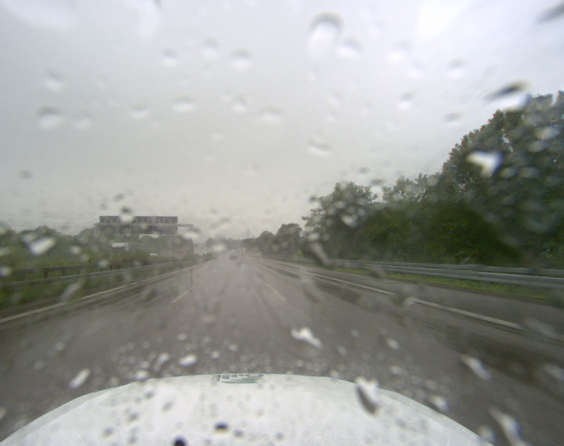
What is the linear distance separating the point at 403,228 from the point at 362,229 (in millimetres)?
10834

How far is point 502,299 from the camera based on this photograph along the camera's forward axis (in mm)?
11071

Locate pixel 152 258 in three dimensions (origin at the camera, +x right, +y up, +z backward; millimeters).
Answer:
(-11081, -2991, -25842)

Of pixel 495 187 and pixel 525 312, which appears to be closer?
pixel 525 312

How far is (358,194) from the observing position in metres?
61.6

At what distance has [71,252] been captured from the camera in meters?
16.7

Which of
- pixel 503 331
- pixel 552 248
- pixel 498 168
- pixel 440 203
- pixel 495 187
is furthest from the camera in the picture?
pixel 440 203

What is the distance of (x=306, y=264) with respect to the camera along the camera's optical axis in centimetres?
4139

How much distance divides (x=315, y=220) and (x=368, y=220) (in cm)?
2134

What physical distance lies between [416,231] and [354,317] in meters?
39.8

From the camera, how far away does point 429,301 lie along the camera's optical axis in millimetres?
10315

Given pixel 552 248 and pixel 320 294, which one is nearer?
pixel 320 294

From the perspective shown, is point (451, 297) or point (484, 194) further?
point (484, 194)

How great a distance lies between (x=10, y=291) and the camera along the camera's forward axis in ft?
28.3

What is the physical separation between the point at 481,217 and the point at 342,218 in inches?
1149

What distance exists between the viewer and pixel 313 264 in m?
39.6

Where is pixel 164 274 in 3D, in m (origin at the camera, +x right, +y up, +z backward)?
(-9.06, -3.91, -23.26)

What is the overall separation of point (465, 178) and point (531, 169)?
4730 millimetres

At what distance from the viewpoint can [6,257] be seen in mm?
8529

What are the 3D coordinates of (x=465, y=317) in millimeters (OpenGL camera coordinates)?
(3945, -2098, -7638)

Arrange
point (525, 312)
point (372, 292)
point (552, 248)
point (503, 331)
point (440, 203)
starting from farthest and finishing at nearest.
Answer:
point (440, 203), point (552, 248), point (372, 292), point (525, 312), point (503, 331)

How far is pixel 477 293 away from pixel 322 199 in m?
57.2

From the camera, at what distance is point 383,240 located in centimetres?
4660
